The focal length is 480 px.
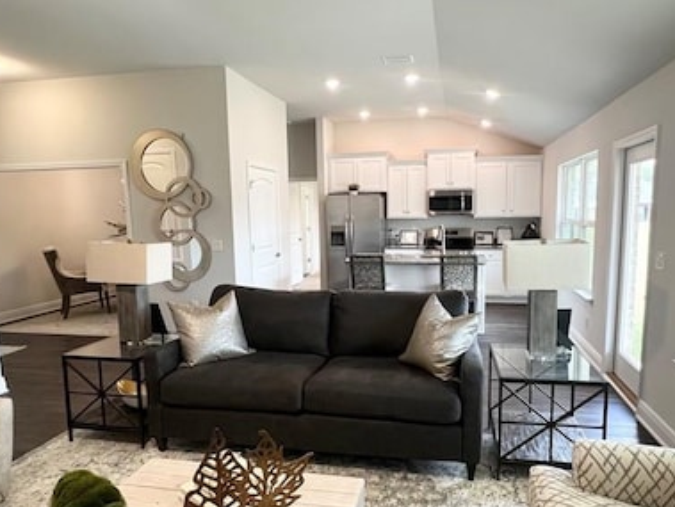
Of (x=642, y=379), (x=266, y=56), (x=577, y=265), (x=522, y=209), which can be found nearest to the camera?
(x=577, y=265)

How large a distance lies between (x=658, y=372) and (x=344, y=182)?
556 cm

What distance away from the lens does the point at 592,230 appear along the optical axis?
188 inches

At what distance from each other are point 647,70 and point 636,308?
180cm

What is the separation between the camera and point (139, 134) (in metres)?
5.14

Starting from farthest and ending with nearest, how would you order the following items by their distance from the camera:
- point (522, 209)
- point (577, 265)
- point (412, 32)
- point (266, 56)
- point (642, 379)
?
point (522, 209) > point (266, 56) > point (412, 32) > point (642, 379) > point (577, 265)

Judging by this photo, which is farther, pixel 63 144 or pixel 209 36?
pixel 63 144

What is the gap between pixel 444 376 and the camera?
2.53 m

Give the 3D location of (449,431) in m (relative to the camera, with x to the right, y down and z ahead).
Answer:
(0.58, 0.91, 2.41)

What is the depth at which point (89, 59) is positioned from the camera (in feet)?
15.3

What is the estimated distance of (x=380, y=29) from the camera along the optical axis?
3812 millimetres

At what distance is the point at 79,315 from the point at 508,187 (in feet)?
21.2

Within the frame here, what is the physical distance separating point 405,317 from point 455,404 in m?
0.70

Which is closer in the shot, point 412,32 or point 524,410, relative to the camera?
point 524,410

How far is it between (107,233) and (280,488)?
7048mm

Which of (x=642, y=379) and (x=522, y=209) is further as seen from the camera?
(x=522, y=209)

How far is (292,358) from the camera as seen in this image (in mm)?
2960

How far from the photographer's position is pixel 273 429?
264cm

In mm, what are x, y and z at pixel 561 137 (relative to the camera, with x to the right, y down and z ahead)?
(2849, -1452, 5942)

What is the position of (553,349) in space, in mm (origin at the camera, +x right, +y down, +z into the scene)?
(1249, 555, 2683)

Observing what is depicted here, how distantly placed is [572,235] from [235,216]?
3.92 metres

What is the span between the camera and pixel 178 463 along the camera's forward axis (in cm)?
204

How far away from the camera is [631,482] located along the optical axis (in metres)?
1.51
